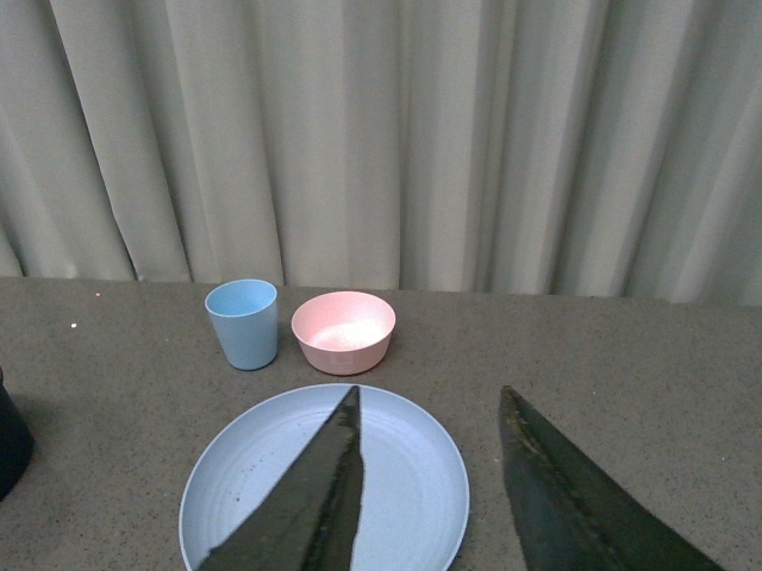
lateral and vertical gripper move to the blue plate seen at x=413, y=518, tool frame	right by 17 mm, then down by 270 mm
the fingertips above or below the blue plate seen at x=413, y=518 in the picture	above
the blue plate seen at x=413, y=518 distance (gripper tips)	312 mm
